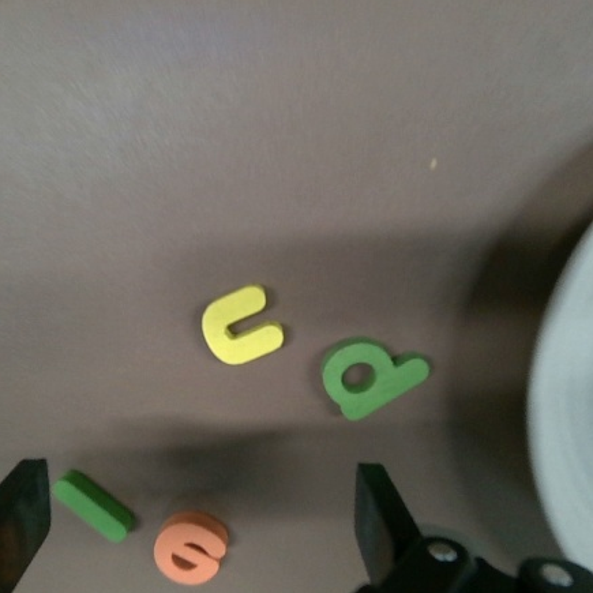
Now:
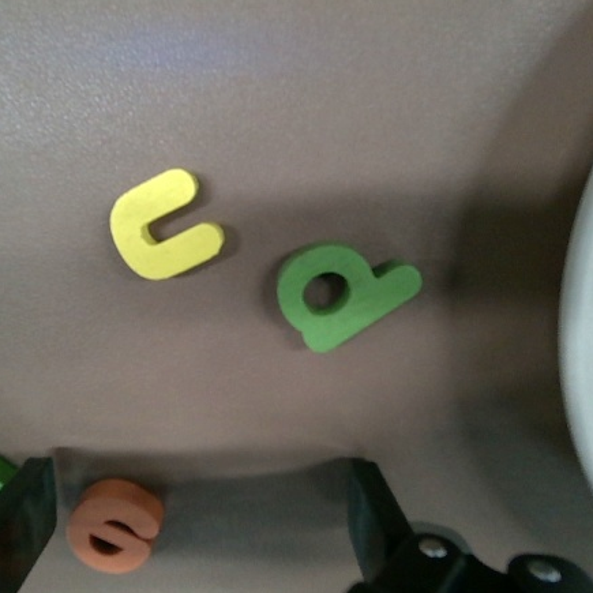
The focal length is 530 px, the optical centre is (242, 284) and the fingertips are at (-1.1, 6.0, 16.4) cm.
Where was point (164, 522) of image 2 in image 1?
[229, 544]
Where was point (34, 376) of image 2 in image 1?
[134, 430]
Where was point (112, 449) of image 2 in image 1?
[191, 486]
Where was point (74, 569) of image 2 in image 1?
[159, 581]
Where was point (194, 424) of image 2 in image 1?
[254, 469]
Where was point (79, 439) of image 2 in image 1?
[166, 478]
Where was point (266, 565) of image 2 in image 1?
[307, 578]
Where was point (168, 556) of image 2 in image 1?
[231, 571]
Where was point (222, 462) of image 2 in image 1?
[275, 499]
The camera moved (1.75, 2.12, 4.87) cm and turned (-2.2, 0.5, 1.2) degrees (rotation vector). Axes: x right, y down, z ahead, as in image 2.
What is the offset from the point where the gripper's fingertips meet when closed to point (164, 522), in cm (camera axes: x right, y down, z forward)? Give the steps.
Match in image 1: (229, 544)
Lens distortion: small
With the camera's turn undone = (229, 544) rotated by (2.2, -0.5, -1.2) degrees = (230, 520)
Shift in x = 230 - 164 = 66 px
Pixels from centre = 230 - 242 = -12 px
Depth = (focal length * move right - pixels from centre * move ahead) / shift = (530 * 1.75 - (-12) * 4.87) / 66 = (927.5 - (-58.44)) / 66 = 985.94 / 66 = 14.9 cm
Right of the camera = (x - centre x) * depth / focal length = (164 - 242) * 14.9 / 530 = -2.2 cm
Down from the camera = (y - centre y) * depth / focal length = (522 - 284) * 14.9 / 530 = 6.7 cm
Offset = (right, down, depth) - fingertips = (-2.2, 6.7, 14.9) - (-1.1, 6.0, 16.4) = (-1.1, 0.7, -1.5) cm
Would closing now pinch that exact spot? yes
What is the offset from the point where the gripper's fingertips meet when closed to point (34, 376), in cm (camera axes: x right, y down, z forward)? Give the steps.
Match in image 1: (134, 430)
Lens distortion: small
With the camera's turn undone = (134, 430) rotated by (2.2, -0.5, -1.2) degrees = (133, 411)
Shift in x = 133 - 34 = 99 px
Pixels from centre = 133 - 242 = -109 px
Depth = (focal length * move right - pixels from centre * move ahead) / shift = (530 * 1.75 - (-109) * 4.87) / 99 = (927.5 - (-530.83)) / 99 = 1458.33 / 99 = 14.7 cm
Right of the camera = (x - centre x) * depth / focal length = (34 - 242) * 14.7 / 530 = -5.8 cm
Down from the camera = (y - centre y) * depth / focal length = (376 - 284) * 14.7 / 530 = 2.6 cm
Offset = (right, down, depth) - fingertips = (-5.8, 2.6, 14.7) - (-1.1, 6.0, 16.4) = (-4.7, -3.4, -1.7) cm
Would closing now pinch that exact spot? no
